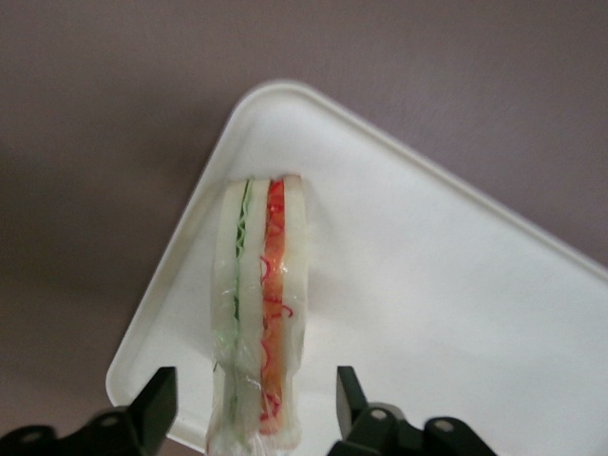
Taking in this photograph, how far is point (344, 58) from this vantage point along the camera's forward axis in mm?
214

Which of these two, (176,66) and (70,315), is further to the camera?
(70,315)

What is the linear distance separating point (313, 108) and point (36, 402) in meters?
0.30

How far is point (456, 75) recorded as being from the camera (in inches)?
8.48

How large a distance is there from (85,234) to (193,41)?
14.4cm

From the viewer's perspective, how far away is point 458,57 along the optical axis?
0.21 meters

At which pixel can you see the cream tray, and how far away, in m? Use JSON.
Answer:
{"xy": [427, 285], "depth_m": 0.249}

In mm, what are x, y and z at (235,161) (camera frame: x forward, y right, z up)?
(230, -45, 44)

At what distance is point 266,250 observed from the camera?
193 millimetres

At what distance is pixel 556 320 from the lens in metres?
0.25

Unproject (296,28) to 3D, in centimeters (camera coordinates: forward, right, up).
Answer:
(21.1, -0.6, 11.7)

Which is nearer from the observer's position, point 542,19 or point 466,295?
point 542,19

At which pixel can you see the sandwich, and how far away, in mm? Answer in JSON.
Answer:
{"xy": [262, 305], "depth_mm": 183}

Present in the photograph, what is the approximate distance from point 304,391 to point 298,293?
120 mm

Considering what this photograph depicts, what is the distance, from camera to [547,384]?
26.7cm

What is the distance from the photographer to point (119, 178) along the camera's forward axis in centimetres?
23.6

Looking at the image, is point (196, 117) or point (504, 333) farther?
point (504, 333)

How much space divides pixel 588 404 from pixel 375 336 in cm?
16.8

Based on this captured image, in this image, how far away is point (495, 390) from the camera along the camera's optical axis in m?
0.27
